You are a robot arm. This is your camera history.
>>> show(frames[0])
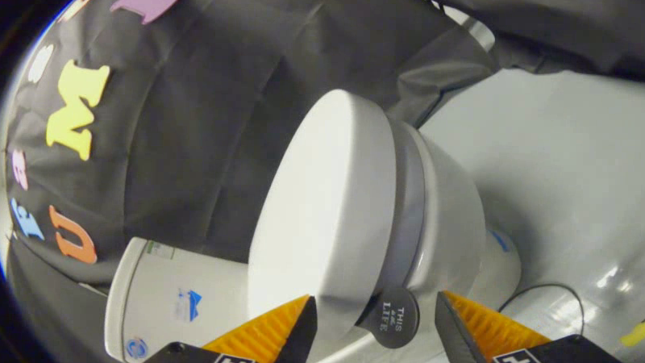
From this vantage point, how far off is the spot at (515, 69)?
627 mm
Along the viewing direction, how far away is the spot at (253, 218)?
1126 mm
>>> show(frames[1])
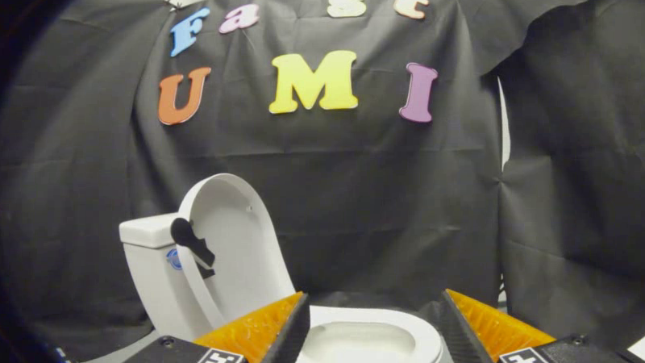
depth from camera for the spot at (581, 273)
362 mm
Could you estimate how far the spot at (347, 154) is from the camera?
1103 mm
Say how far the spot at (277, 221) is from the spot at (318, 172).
327 mm
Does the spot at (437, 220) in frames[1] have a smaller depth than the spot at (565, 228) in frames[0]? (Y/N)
N
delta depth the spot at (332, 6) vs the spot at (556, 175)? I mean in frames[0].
290 mm
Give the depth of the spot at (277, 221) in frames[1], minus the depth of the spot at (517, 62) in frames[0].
613 mm
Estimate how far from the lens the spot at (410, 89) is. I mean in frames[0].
908 mm
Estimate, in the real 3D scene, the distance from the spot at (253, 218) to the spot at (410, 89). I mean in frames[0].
901 mm
